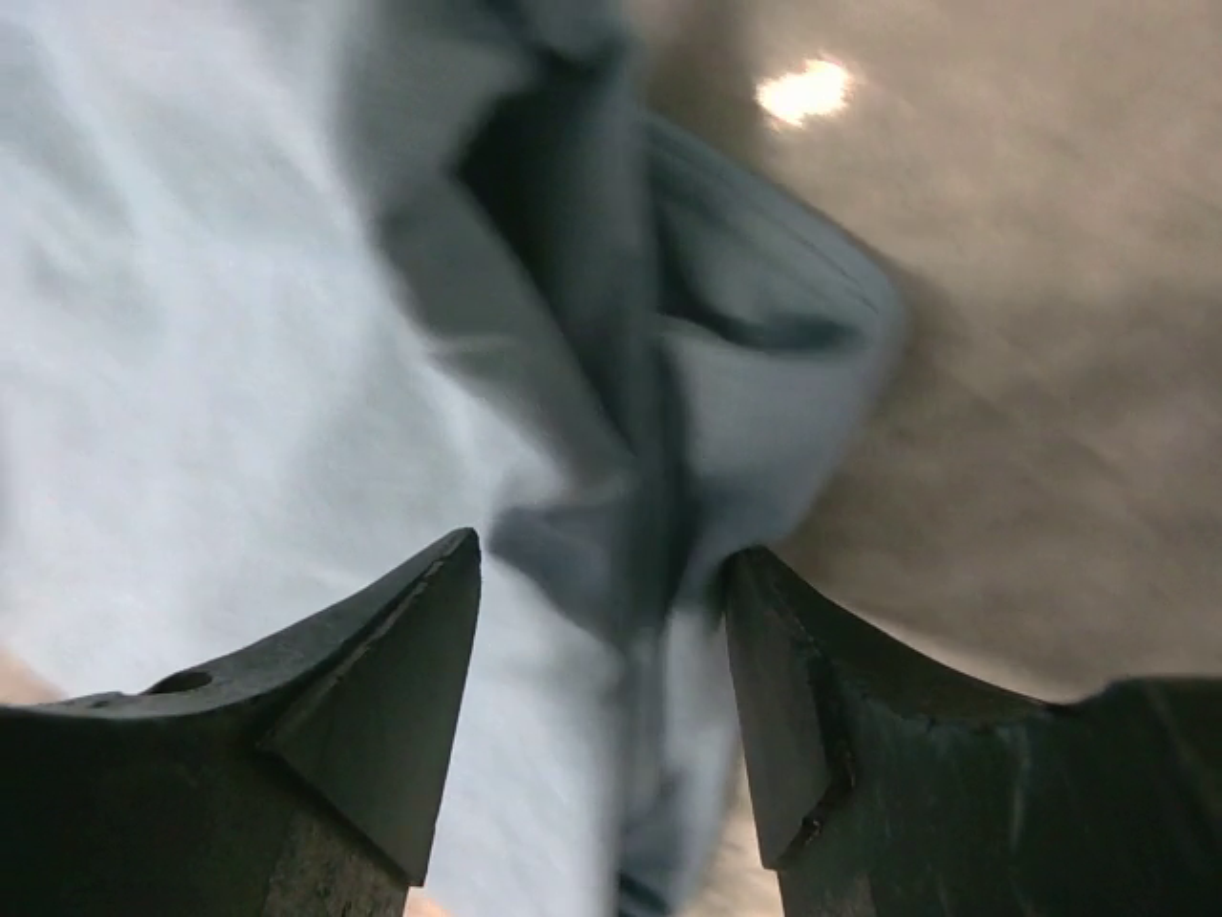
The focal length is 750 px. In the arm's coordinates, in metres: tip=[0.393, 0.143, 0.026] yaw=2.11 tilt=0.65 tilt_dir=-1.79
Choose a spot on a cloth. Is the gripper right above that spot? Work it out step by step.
Cloth: at (642, 348)
Spot straight below the gripper: (600, 548)
Gap right in the picture ≈ 0.012 m
Gap up in the picture ≈ 0.044 m
Picture right, in the arm's axes = (cos(yaw), sin(yaw)) = (cos(2.11), sin(2.11)) = (-0.513, 0.858)
Picture up, in the arm's axes = (-sin(yaw), cos(yaw)) = (-0.858, -0.513)
Move = gap right * picture right + gap up * picture up = 0.012 * (-0.513, 0.858) + 0.044 * (-0.858, -0.513) = (-0.044, -0.012) m
New position = tip + move = (0.393, 0.143) + (-0.044, -0.012) = (0.349, 0.131) m
Length of the move = sqrt((-0.044)^2 + (-0.012)^2) = 0.046 m
Lined up (within 0.02 m)? 0.046 >= 0.02, so no
